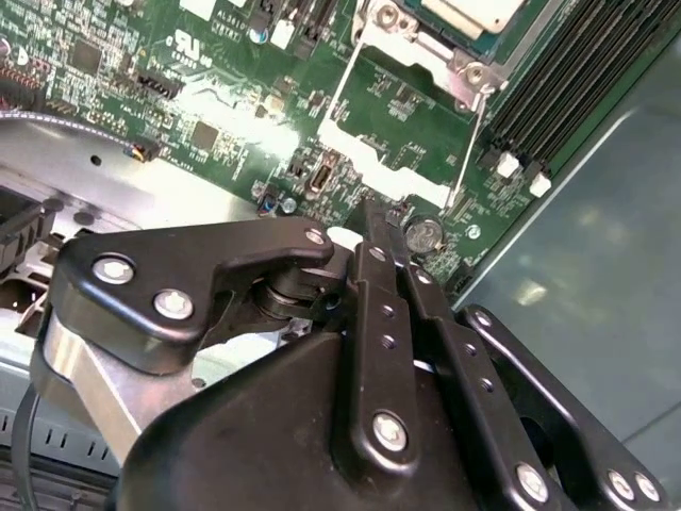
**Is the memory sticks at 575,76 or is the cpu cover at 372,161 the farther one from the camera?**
the memory sticks

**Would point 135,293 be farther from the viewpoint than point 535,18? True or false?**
false

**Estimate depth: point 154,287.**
71 millimeters

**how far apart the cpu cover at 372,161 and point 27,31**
160 millimeters

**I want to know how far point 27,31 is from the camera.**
179 millimeters

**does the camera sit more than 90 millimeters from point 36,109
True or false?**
true

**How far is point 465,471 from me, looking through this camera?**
72 millimeters

